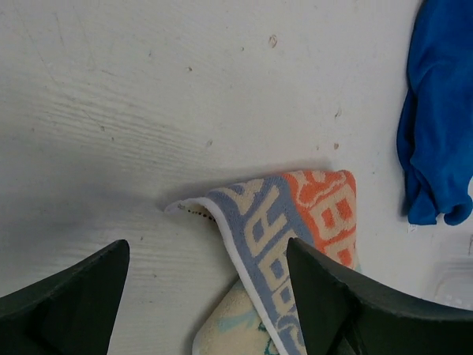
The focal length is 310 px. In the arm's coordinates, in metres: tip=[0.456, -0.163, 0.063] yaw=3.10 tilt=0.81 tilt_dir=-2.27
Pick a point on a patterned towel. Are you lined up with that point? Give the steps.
Patterned towel: pixel (250, 338)
Spot straight below the gripper: (166, 216)
Error right in the picture ≈ 0.069 m
Error up in the picture ≈ -0.118 m
Picture right, in the arm's axes = (cos(yaw), sin(yaw)) = (cos(3.10), sin(3.10)) = (-0.999, 0.042)
Picture up, in the arm's axes = (-sin(yaw), cos(yaw)) = (-0.042, -0.999)
Move = error right × picture right + error up × picture up = 0.069 × (-0.999, 0.042) + (-0.118) × (-0.042, -0.999) = (-0.064, 0.121) m
Goal = tip + move = (0.456, -0.163) + (-0.064, 0.121) = (0.392, -0.042) m
Distance to move = √((-0.064)² + 0.121²) = 0.137 m
Lined up (within 0.02 m)? 0.137 ≥ 0.02, so no
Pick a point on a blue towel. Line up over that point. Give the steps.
Blue towel: pixel (435, 134)
Spot straight below the gripper: (166, 216)
Error right in the picture ≈ 0.270 m
Error up in the picture ≈ 0.046 m
Picture right, in the arm's axes = (cos(yaw), sin(yaw)) = (cos(3.10), sin(3.10)) = (-0.999, 0.042)
Picture up, in the arm's axes = (-sin(yaw), cos(yaw)) = (-0.042, -0.999)
Move = error right × picture right + error up × picture up = 0.270 × (-0.999, 0.042) + 0.046 × (-0.042, -0.999) = (-0.272, -0.035) m
Goal = tip + move = (0.456, -0.163) + (-0.272, -0.035) = (0.184, -0.198) m
Distance to move = √((-0.272)² + (-0.035)²) = 0.274 m
Lined up before moving (within 0.02 m)? 0.274 ≥ 0.02, so no
